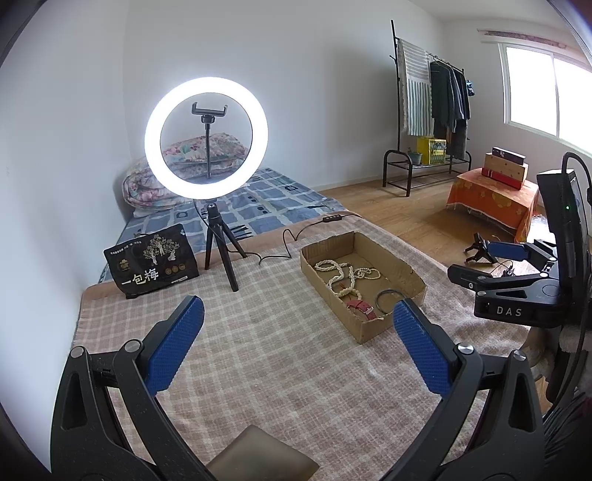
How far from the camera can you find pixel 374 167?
7.281 feet

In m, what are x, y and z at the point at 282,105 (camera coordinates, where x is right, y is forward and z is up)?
(-0.111, 1.572, 0.992)

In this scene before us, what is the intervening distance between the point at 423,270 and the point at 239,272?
0.466 meters

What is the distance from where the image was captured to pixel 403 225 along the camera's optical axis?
54.70 inches

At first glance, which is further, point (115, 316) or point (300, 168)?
point (300, 168)

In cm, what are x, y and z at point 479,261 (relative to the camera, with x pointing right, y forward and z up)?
(101.3, 95.8, -15.6)

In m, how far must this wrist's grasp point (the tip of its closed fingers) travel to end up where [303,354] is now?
0.277

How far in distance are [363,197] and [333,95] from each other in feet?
3.069

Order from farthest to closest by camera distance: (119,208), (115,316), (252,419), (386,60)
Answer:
(386,60) → (119,208) → (115,316) → (252,419)

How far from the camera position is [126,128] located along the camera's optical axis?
3.691 ft

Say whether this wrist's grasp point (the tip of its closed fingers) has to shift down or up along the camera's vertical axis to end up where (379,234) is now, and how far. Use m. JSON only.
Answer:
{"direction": "up", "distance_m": 0.033}

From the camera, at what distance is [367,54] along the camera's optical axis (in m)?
1.616

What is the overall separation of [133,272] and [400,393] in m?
0.623

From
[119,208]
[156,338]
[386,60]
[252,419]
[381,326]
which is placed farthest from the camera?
[386,60]

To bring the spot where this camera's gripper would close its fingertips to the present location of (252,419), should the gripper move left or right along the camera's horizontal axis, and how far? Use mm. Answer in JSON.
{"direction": "left", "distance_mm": 64}

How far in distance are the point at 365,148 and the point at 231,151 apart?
1461 millimetres

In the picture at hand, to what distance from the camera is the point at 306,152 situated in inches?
72.36

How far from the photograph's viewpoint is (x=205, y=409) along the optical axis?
25.4cm

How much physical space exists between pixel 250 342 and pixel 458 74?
2.891 meters

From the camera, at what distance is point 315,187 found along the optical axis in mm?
2028

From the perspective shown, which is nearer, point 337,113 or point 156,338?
point 156,338

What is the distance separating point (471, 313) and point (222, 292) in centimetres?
56.6

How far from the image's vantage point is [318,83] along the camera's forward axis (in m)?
1.593

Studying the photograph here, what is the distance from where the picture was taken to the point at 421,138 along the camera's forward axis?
1.883m

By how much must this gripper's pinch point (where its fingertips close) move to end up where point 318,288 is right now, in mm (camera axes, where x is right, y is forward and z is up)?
(46, 340, -80)

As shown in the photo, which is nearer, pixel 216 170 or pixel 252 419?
pixel 252 419

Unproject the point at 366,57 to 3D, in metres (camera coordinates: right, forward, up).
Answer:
(0.667, 1.632, 1.684)
